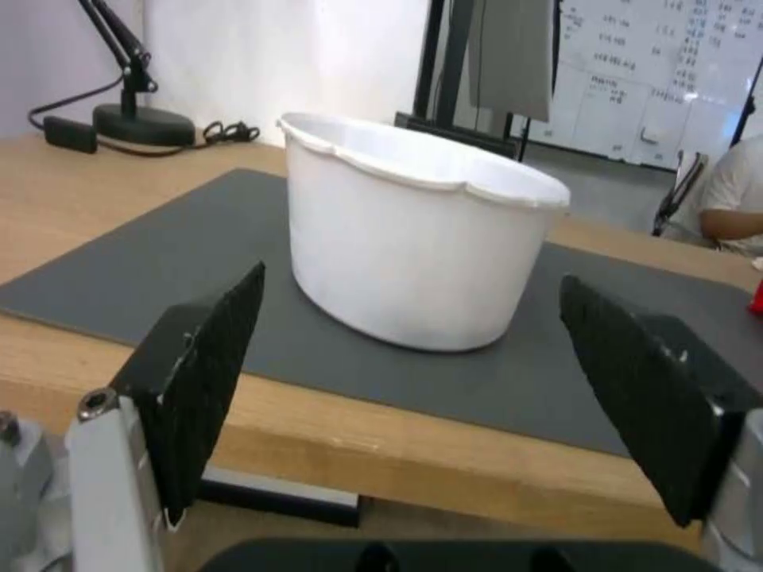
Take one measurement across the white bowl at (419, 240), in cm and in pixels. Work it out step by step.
Actual span ~ 17.5 cm
Edge pixels: (289, 204), (530, 272)
Apparent span = sqrt((530 - 289)**2 + (272 - 204)**2) = 250 px
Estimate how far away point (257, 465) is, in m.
0.217
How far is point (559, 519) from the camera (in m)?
0.219
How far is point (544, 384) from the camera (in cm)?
27.5
